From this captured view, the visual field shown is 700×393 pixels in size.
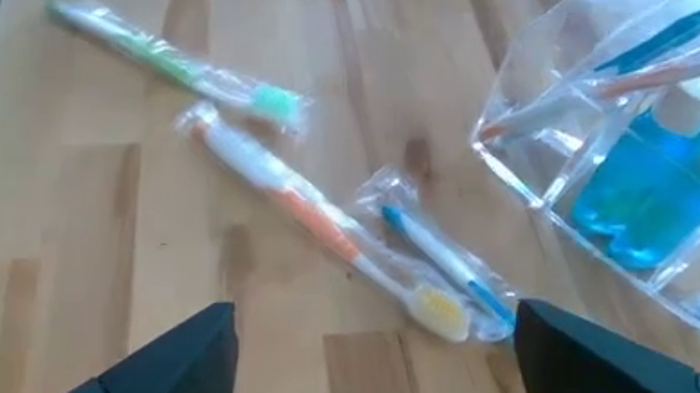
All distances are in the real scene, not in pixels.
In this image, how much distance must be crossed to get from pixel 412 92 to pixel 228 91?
112mm

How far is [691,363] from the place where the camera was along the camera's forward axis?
28.1 centimetres

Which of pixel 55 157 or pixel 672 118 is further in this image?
pixel 55 157

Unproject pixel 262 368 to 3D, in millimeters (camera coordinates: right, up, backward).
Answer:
(-39, -77, -255)

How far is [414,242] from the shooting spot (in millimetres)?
298

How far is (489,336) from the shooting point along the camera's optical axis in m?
0.267

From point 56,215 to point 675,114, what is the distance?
294mm

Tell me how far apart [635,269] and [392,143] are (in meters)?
0.145

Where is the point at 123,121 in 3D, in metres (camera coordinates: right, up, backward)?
(-0.128, 0.042, -0.326)

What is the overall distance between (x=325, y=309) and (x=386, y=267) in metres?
0.038

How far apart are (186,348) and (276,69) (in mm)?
300

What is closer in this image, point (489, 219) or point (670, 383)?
point (670, 383)

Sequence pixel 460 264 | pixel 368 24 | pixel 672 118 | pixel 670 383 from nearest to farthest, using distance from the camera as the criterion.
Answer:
pixel 670 383, pixel 672 118, pixel 460 264, pixel 368 24

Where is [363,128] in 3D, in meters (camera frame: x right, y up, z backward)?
(0.008, 0.039, -0.344)

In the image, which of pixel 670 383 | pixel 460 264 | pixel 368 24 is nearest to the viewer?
pixel 670 383

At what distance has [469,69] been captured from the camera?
0.382m

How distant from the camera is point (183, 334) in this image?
0.285 feet

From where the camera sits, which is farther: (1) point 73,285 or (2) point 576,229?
(2) point 576,229

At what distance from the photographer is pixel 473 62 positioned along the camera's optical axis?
1.268 ft

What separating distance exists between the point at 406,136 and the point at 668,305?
164 mm

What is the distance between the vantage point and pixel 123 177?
305mm

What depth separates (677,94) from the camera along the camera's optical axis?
9.98 inches

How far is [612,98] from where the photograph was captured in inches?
10.65
